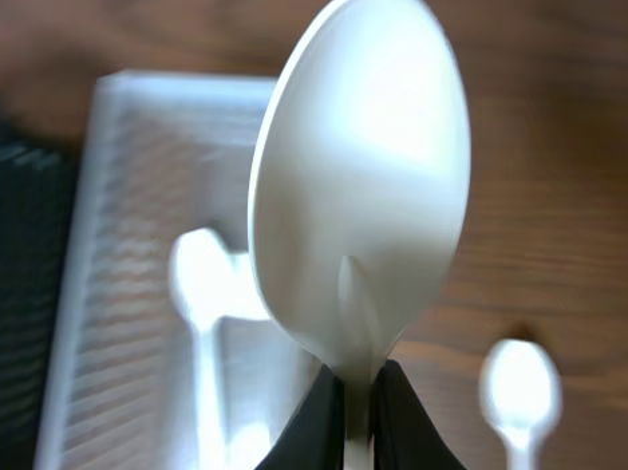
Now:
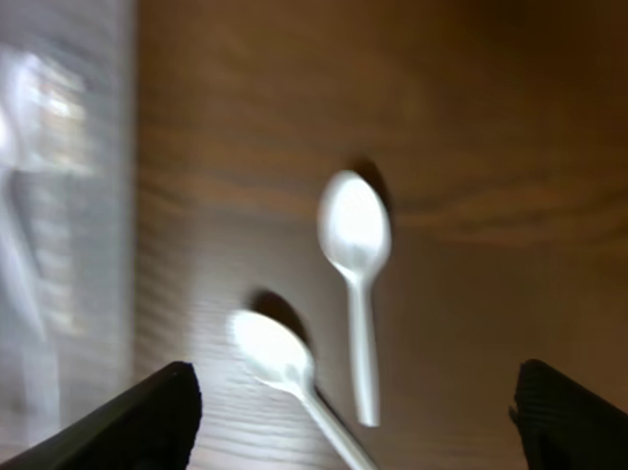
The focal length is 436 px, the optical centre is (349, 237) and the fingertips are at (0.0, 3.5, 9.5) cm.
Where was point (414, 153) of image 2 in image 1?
[580, 318]
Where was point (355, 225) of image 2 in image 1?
[519, 389]
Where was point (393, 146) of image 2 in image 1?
[558, 312]
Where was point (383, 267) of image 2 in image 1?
[552, 430]
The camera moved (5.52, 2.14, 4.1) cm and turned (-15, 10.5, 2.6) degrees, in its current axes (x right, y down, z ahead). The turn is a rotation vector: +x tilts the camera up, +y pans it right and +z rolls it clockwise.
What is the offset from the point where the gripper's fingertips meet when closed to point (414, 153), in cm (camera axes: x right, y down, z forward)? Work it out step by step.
Match in image 1: (580, 318)
Lens distortion: small
With the camera's turn undone = (580, 318) rotated by (15, -10.5, -2.6) degrees = (484, 193)
Shift in x = 484 - 414 = 70 px
Pixels from centre = 484 - 349 = 135 px
Depth = (focal length * move right - pixels from centre * move ahead) / shift = (436 * 5.52 - 135 * 4.1) / 70 = (2406.72 - 553.5) / 70 = 1853.22 / 70 = 26.5 cm
Right of the camera = (x - centre x) * depth / focal length = (414 - 349) * 26.5 / 436 = 4.0 cm
Down from the camera = (y - centre y) * depth / focal length = (153 - 237) * 26.5 / 436 = -5.1 cm
From the fingertips = (right, down, depth) - fingertips = (4.0, -5.1, 26.5) - (0.0, 3.5, 9.5) = (4.0, -8.6, 17.0) cm
If I closed now, would that point be between the fingertips? no
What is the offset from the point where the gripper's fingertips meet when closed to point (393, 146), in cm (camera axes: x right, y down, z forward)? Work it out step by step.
Match in image 1: (558, 312)
Lens distortion: small
With the camera's turn undone = (558, 312) rotated by (15, -10.5, -2.6) degrees = (466, 188)
Shift in x = 466 - 393 = 73 px
Pixels from centre = 466 - 349 = 117 px
Depth = (focal length * move right - pixels from centre * move ahead) / shift = (436 * 5.52 - 117 * 4.1) / 73 = (2406.72 - 479.7) / 73 = 1927.02 / 73 = 26.4 cm
Right of the camera = (x - centre x) * depth / focal length = (393 - 349) * 26.4 / 436 = 2.7 cm
Down from the camera = (y - centre y) * depth / focal length = (146 - 237) * 26.4 / 436 = -5.5 cm
From the fingertips = (right, down, depth) - fingertips = (2.7, -5.5, 26.4) - (0.0, 3.5, 9.5) = (2.7, -9.0, 16.9) cm
If I closed now, would that point be between the fingertips? no
